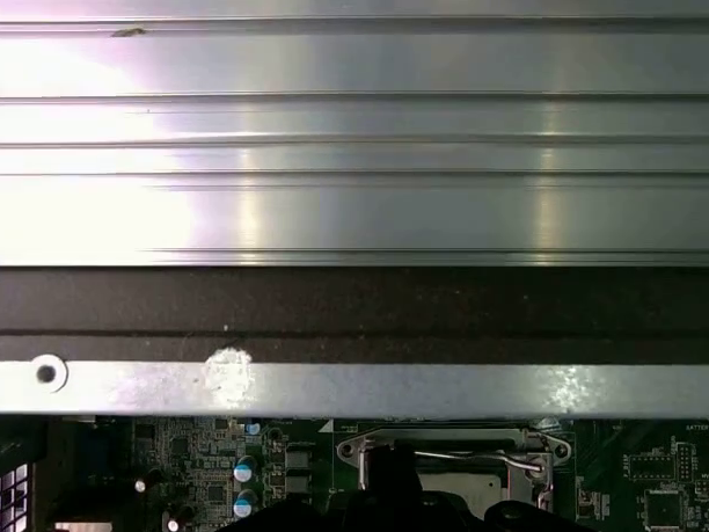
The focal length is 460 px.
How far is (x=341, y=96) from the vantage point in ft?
0.781

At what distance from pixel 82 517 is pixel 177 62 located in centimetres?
21.6

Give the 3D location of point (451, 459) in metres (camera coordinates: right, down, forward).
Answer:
(0.042, 0.083, 0.196)

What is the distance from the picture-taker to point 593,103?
23.5 cm

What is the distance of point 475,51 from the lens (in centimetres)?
23.7

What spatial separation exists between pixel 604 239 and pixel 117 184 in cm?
25.8

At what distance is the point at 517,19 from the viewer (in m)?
0.236

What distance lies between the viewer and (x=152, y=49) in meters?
0.241

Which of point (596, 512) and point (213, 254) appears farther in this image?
point (213, 254)

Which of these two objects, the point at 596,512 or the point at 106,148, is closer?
the point at 596,512

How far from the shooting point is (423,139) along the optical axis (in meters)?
0.236

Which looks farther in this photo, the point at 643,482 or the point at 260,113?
the point at 260,113

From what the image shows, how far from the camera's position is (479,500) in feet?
0.626

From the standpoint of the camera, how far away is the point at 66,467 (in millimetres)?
184

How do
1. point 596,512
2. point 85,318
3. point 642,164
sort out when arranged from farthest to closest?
point 642,164
point 596,512
point 85,318

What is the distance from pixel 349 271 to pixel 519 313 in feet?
0.069

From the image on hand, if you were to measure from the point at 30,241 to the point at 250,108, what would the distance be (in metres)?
0.138

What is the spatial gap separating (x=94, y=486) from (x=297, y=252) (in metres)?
0.141

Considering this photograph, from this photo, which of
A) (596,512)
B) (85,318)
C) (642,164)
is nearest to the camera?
(85,318)

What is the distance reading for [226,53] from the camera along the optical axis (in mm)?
240

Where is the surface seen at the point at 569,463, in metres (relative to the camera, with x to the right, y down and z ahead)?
(0.095, 0.087, 0.200)

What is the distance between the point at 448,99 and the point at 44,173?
21.6 cm

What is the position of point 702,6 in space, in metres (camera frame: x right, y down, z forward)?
(0.177, -0.132, 0.233)
